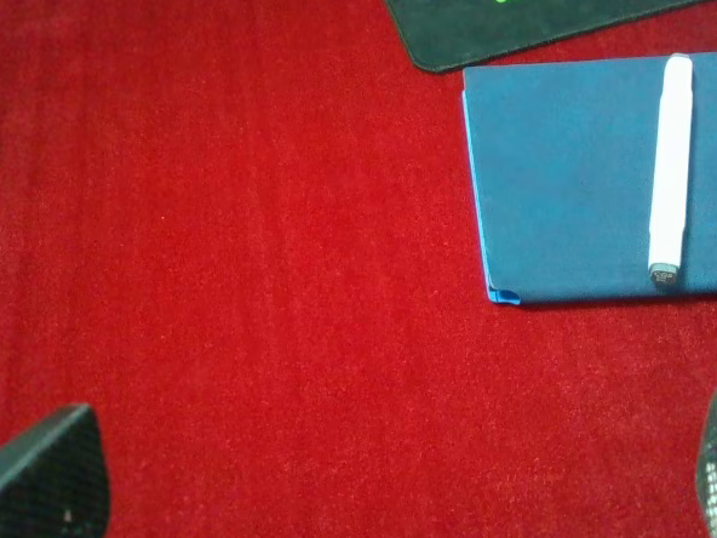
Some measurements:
Distance of the notebook near (572, 181) relative to the pen near (671, 170), in mm?
Answer: 52 mm
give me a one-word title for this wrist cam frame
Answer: Desktop
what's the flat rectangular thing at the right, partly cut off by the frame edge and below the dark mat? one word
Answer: Notebook
The notebook near (572, 181) is less than 200 mm from camera, true?
Answer: no
Compare the depth of point (528, 441) and point (7, 64). Which is farther?
Answer: point (7, 64)
Estimate the camera's range to the pen near (671, 170). In mm, please.
Answer: 396 mm
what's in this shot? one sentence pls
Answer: A white marker-like pen lies on a blue notebook on a red cloth surface, with part of a dark mat at the top and blurry gripper fingertips at the lower edges.
